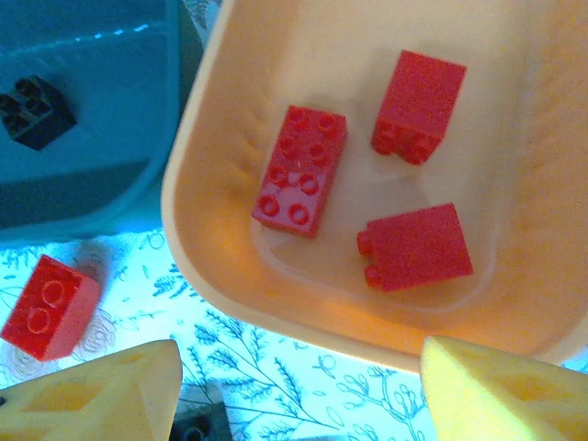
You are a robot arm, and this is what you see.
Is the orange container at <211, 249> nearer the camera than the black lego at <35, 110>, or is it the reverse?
The orange container is closest.

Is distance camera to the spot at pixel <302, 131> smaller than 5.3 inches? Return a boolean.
false

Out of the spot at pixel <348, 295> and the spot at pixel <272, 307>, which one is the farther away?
The spot at pixel <348, 295>, it's more distant.

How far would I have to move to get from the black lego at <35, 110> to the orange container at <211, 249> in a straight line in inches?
Estimated: 6.1 inches.

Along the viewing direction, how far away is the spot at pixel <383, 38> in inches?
8.3 inches, roughly.

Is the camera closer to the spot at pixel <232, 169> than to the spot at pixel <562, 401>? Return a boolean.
false

